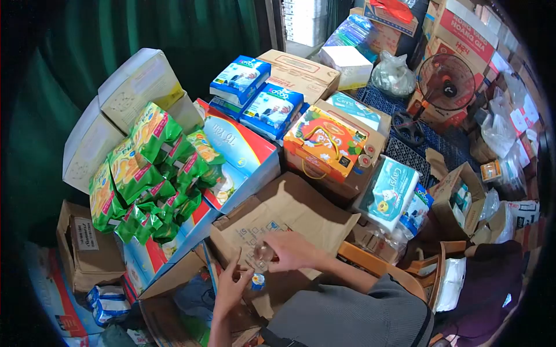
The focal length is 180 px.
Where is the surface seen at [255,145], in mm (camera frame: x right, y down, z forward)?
(-88, -93, 606)

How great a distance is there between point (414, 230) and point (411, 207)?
0.348 feet

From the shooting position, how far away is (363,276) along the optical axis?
35.6 centimetres

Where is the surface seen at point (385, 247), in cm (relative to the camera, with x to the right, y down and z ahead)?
(48.0, 34.7, 65.5)

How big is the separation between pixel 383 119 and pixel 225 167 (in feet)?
2.98

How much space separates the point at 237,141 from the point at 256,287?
48.2cm

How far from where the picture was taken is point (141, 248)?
0.48 metres

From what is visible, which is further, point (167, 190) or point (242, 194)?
point (242, 194)

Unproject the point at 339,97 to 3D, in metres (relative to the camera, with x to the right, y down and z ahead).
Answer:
(0.314, -0.397, 0.844)

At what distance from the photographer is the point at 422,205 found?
22.96 inches

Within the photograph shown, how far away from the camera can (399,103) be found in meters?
1.42

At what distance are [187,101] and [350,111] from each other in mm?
708

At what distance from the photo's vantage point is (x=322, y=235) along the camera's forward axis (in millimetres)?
591

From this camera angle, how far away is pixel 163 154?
1.083 ft

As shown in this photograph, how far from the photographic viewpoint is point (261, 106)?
0.66 metres

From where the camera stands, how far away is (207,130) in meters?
0.67

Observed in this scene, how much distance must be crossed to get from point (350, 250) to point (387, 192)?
30.0 centimetres

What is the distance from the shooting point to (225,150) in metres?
0.62

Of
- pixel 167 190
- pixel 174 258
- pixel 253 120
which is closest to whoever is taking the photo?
pixel 167 190

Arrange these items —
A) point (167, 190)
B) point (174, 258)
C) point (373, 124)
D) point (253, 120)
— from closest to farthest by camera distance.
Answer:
point (167, 190) → point (174, 258) → point (253, 120) → point (373, 124)

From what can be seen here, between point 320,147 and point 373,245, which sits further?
point 373,245

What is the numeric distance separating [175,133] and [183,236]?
358 mm

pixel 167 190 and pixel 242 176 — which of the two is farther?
pixel 242 176
